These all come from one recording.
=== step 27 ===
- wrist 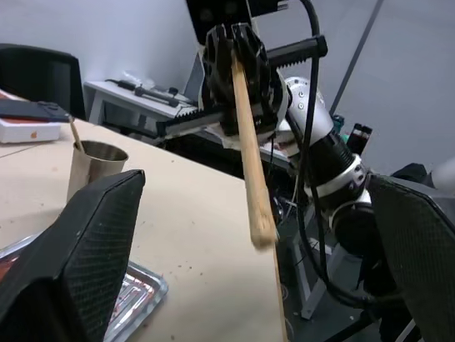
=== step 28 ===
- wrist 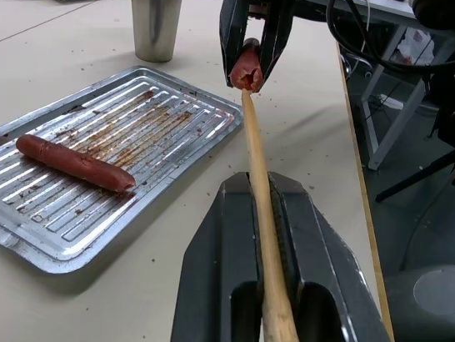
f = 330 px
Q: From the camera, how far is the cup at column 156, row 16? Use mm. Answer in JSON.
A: {"estimate_mm": 381}
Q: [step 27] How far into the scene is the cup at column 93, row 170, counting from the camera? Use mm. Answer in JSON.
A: {"estimate_mm": 383}
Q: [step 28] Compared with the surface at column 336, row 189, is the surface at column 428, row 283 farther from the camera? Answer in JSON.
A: {"estimate": true}
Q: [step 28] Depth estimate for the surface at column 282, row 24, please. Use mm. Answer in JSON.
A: {"estimate_mm": 185}
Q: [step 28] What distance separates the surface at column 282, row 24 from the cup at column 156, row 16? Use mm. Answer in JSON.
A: {"estimate_mm": 246}
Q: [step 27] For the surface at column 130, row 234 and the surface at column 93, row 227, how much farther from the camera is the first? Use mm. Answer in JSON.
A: {"estimate_mm": 24}
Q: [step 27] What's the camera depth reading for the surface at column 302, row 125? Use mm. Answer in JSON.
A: {"estimate_mm": 296}
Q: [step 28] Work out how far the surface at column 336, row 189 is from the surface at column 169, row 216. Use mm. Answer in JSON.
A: {"estimate_mm": 141}
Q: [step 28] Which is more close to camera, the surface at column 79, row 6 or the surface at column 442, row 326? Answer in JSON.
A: {"estimate": "surface at column 442, row 326"}
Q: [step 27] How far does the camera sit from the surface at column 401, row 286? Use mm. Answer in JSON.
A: {"estimate_mm": 83}
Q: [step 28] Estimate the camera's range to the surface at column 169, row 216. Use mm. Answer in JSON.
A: {"estimate_mm": 219}
